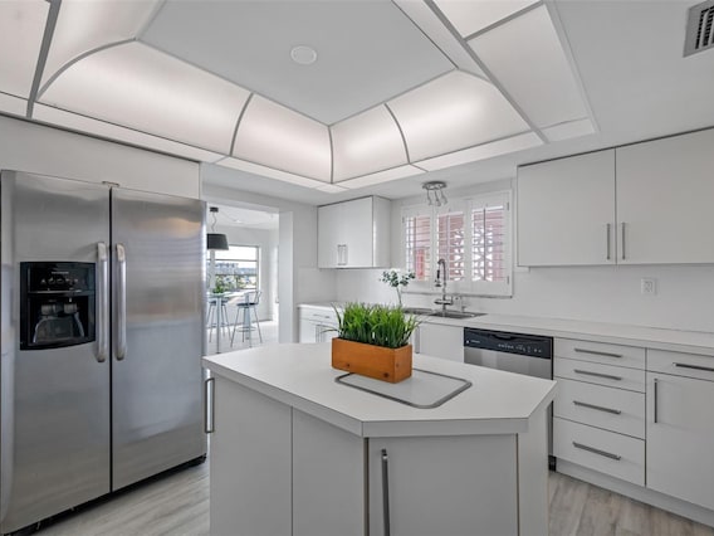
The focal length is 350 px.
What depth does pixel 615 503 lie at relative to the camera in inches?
82.1

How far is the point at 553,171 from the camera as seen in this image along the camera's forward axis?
268cm

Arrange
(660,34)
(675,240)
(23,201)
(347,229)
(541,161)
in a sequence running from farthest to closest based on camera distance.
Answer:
(347,229), (541,161), (675,240), (23,201), (660,34)

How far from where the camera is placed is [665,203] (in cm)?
223

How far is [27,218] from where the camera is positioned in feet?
6.15

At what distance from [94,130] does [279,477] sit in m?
2.17

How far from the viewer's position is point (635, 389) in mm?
2075

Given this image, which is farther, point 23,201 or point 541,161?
point 541,161

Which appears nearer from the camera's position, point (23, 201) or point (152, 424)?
point (23, 201)

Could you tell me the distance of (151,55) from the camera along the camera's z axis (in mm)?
2043

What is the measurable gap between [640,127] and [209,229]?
8630 mm

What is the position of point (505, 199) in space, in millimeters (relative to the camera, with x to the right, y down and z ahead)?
(1409, -646, 3266)

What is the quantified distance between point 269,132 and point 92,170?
46.2 inches

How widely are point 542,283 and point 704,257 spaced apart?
3.62ft

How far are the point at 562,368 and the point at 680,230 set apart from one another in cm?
115

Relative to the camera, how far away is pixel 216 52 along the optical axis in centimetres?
192

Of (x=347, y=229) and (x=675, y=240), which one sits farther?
(x=347, y=229)

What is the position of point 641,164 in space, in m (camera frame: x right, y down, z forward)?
(1.92, -0.70, 2.30)

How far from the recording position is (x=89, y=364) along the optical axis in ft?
6.78

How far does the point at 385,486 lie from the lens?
1.01 m

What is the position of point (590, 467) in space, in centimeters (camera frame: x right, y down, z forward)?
(152, 130, 224)

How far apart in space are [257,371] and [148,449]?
1.39 meters

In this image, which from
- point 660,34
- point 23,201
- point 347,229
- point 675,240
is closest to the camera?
point 660,34
